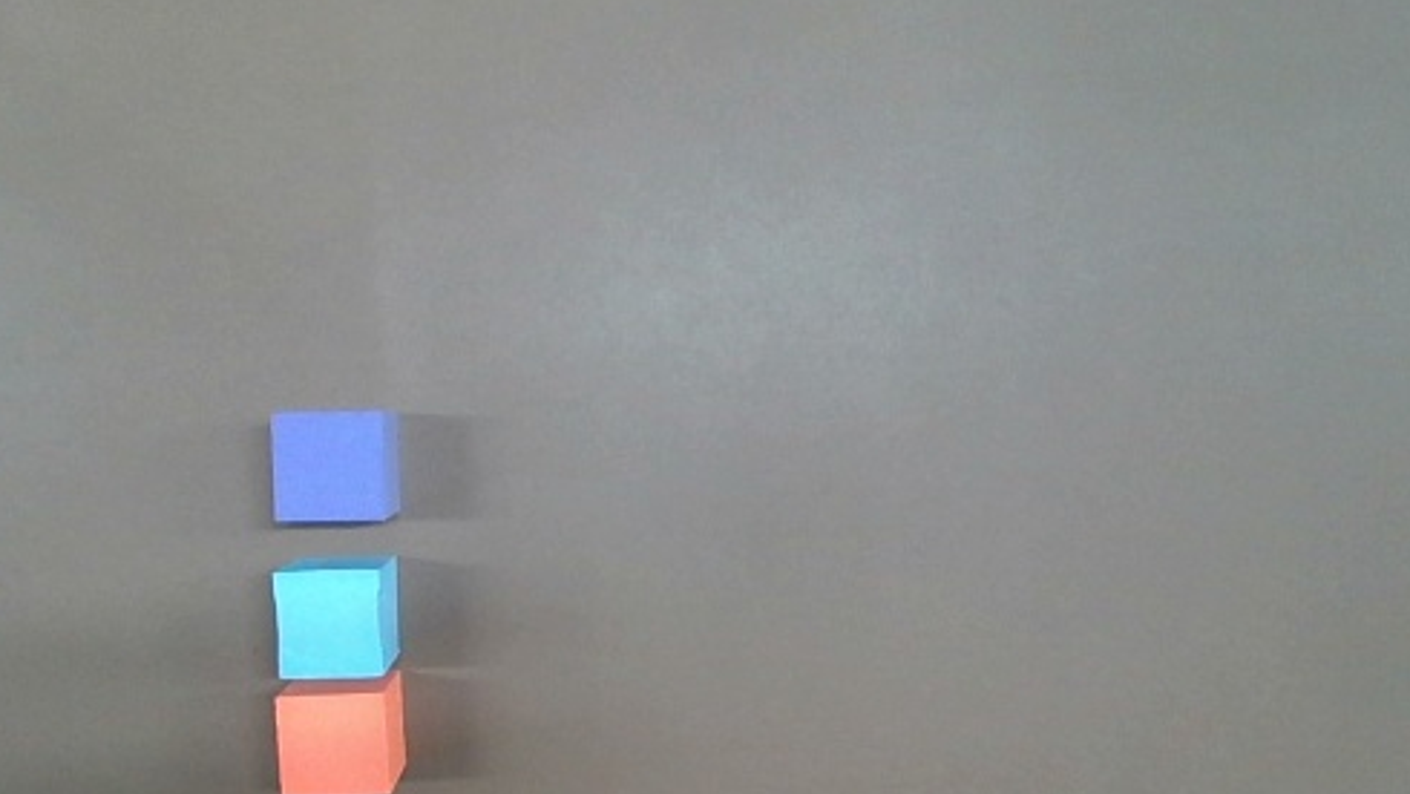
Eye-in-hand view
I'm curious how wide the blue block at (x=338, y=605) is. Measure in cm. 7
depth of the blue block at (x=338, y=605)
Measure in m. 0.63
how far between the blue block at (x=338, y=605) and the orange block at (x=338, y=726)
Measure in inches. 3
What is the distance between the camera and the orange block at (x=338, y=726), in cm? 63
